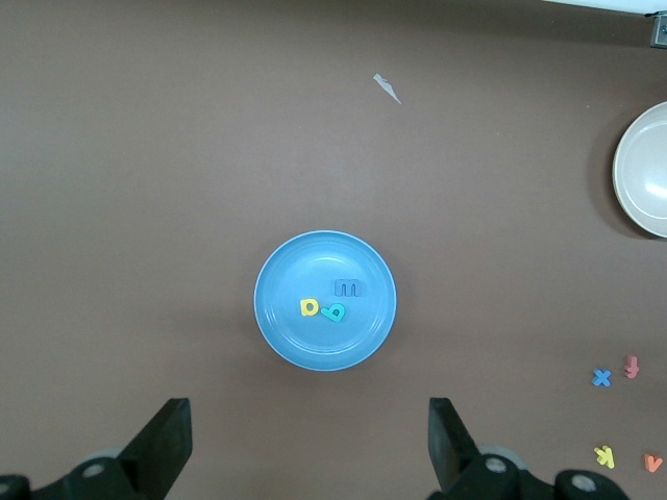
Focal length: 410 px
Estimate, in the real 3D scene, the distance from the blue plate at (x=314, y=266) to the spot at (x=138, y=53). 0.386 metres
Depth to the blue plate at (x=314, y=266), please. 0.578 metres
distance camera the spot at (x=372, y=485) 0.602 metres
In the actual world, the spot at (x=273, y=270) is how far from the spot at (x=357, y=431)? 0.271 metres
